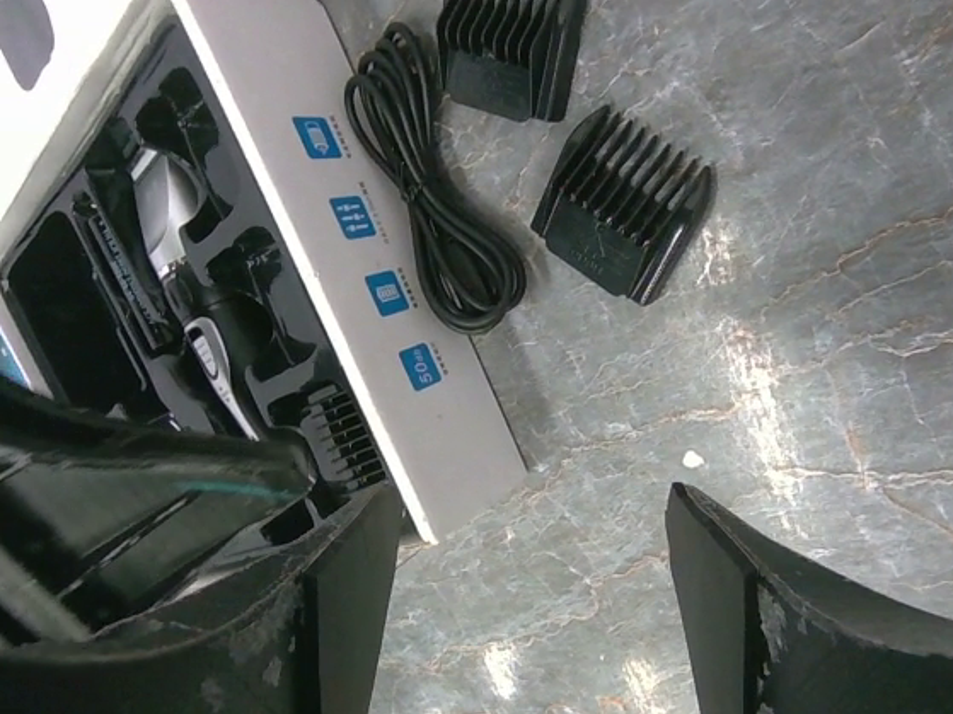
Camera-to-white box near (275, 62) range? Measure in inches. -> 8.9 in
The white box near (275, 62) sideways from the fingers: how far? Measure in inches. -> Left: 3.5 in
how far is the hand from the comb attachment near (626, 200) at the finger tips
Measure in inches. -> 4.2 in
